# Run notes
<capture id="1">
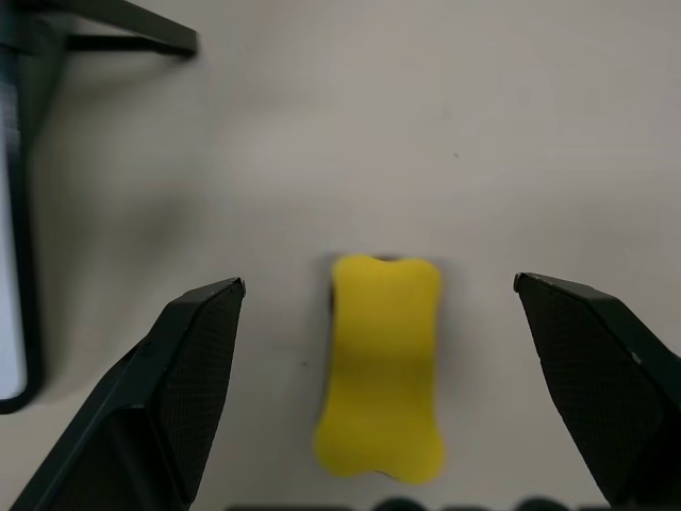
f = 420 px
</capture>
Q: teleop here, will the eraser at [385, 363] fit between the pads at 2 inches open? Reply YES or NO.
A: YES.
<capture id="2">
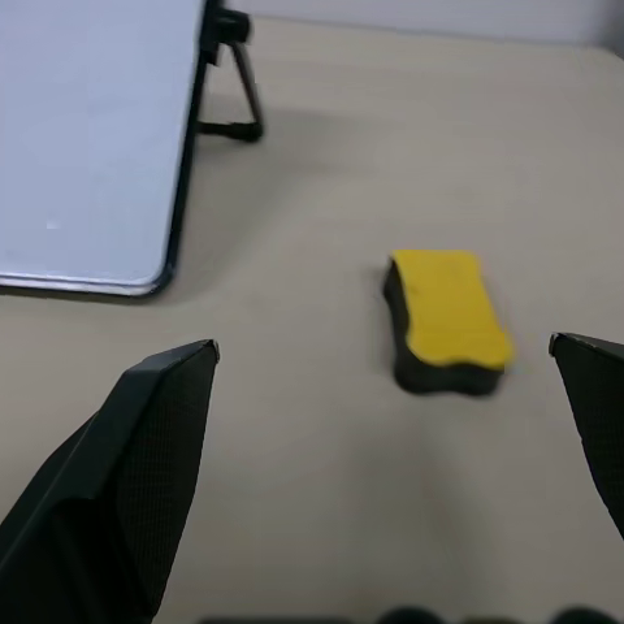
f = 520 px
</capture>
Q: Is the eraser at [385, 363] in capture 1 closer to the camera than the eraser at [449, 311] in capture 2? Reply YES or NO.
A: YES.
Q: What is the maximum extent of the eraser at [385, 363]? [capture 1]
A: Approximately 2.7 inches.
